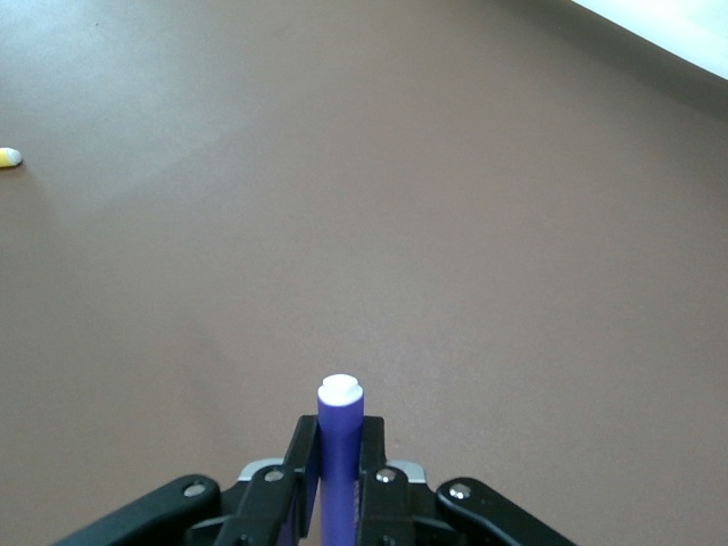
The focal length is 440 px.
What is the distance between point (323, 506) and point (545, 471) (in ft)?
0.56

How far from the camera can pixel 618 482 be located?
10.41 inches

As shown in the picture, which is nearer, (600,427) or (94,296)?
(600,427)

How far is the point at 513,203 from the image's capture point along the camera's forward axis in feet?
1.20

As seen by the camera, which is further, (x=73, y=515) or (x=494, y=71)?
(x=494, y=71)

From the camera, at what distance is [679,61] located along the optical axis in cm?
44.0

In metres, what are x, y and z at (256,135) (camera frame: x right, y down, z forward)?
(-0.105, -0.134, 0.415)

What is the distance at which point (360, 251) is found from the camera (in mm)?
350

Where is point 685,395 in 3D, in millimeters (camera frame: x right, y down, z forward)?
(209, 77, 287)

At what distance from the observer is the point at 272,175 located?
0.39m

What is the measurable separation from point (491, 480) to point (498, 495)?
7.05 inches

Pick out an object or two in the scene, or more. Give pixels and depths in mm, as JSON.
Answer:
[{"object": "yellow pen", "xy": [7, 157], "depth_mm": 401}, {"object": "dark purple pen", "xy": [339, 437], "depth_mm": 145}]

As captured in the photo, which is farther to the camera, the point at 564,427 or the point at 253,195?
the point at 253,195

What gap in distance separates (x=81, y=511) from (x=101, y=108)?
1.217 ft

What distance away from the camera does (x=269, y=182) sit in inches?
15.27

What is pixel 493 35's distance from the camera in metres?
0.47

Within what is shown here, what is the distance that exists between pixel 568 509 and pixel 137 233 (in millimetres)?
373

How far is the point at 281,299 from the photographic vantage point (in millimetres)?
333
